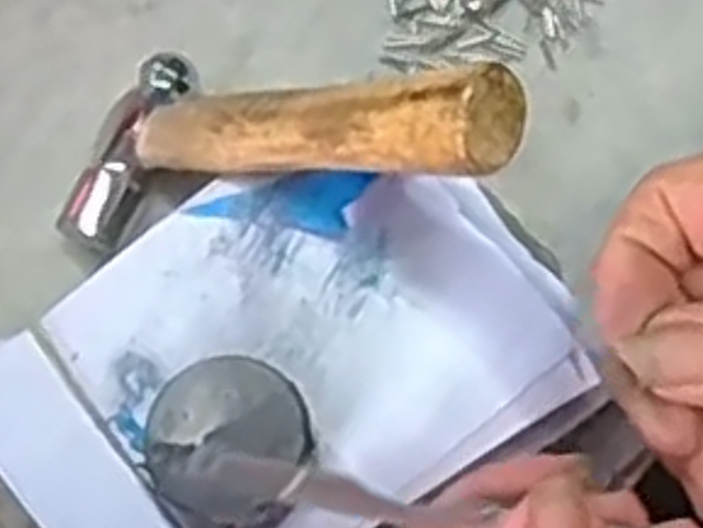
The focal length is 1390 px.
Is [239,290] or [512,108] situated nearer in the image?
[512,108]

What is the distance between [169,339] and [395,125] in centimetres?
8.9

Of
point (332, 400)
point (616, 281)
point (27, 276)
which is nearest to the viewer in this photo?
point (616, 281)

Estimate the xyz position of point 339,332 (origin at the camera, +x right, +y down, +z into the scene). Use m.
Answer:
(-0.003, 0.017, 0.351)

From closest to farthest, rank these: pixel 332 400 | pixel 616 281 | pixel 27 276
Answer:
pixel 616 281 → pixel 332 400 → pixel 27 276

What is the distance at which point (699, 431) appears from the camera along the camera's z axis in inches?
11.36

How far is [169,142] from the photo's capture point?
1.246 ft

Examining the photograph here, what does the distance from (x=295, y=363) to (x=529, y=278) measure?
0.062 metres

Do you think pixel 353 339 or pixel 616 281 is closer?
pixel 616 281

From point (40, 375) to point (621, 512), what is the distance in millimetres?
151

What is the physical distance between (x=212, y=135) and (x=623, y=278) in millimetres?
125

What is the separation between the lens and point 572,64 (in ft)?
1.378

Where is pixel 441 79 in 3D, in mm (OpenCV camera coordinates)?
(19, -40, 297)

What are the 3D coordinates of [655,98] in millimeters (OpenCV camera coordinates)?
(91, -50, 413)

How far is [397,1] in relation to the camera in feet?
1.413

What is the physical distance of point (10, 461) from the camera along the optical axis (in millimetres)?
349

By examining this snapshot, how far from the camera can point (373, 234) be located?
35.6 centimetres

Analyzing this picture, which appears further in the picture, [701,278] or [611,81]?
[611,81]

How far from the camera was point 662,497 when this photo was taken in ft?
0.977

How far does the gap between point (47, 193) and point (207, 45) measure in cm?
6.6

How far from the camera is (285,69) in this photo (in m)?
0.423

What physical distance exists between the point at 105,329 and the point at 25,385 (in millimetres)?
24

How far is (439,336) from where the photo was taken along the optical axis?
13.73 inches
